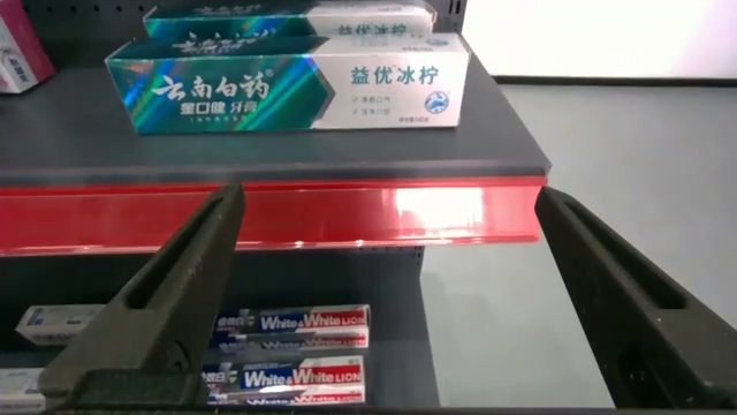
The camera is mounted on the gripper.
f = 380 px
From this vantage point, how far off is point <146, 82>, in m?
Roughly 0.227m

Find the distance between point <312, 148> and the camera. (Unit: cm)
Roughly 23.3cm

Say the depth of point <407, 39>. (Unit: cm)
Roughly 23.8cm

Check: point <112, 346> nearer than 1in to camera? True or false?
False

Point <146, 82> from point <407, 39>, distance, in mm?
Roughly 162mm

